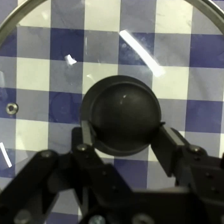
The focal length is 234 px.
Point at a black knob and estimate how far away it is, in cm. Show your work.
Pixel: (125, 105)
Opposite edges: (101, 79), (141, 150)
Apparent span = sqrt((141 - 101)**2 + (150 - 79)**2) = 81 px
Actual span ~ 5.8 cm
Distance = focal length * actual span / apparent span = 234 * 5.8 / 81 = 16.8 cm
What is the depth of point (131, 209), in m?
0.077
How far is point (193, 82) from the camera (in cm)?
29.6
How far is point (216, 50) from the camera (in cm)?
29.2
